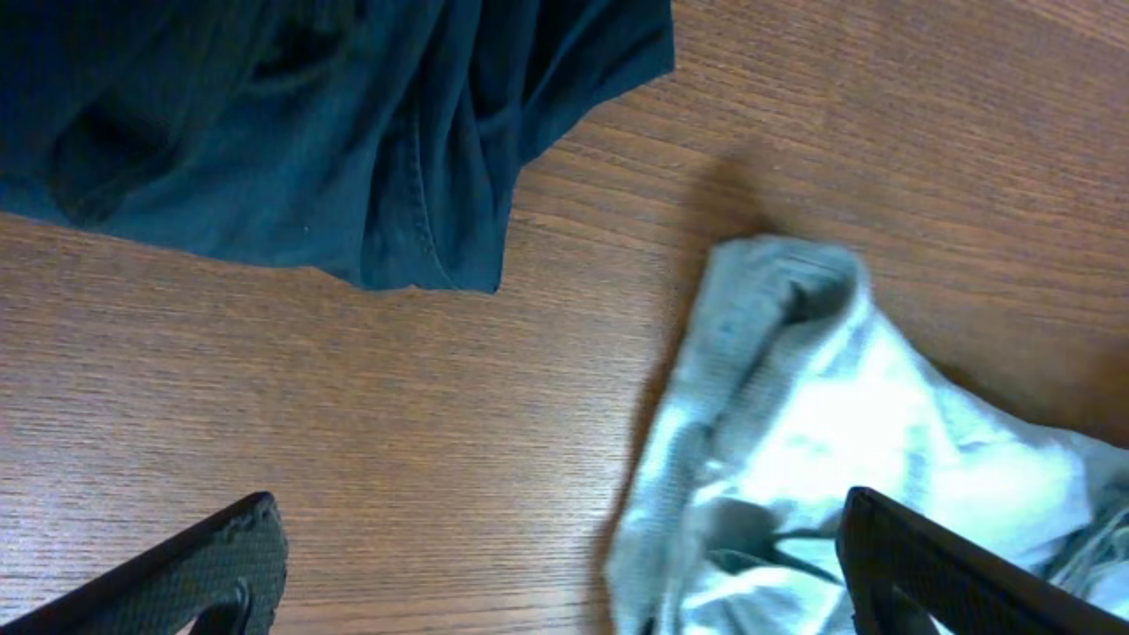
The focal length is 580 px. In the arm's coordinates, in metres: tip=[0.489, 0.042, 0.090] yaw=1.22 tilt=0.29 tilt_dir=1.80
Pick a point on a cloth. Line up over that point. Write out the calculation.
Cloth: pixel (808, 411)
Where the gripper would land: (490, 335)
Error right in the image ≈ 0.114 m
Error up in the image ≈ -0.033 m
Image right, in the arm's axes = (cos(yaw), sin(yaw)) = (cos(1.22), sin(1.22)) = (0.344, 0.939)
Image up, in the arm's axes = (-sin(yaw), cos(yaw)) = (-0.939, 0.344)
Move = error right * image right + error up * image up = 0.114 * (0.344, 0.939) + (-0.033) * (-0.939, 0.344) = (0.070, 0.096) m
Goal = tip + move = (0.489, 0.042) + (0.070, 0.096) = (0.559, 0.138) m
Distance to move = sqrt(0.070^2 + 0.096^2) = 0.119 m
Lined up before moving (within 0.02 m)? 0.119 >= 0.02, so no
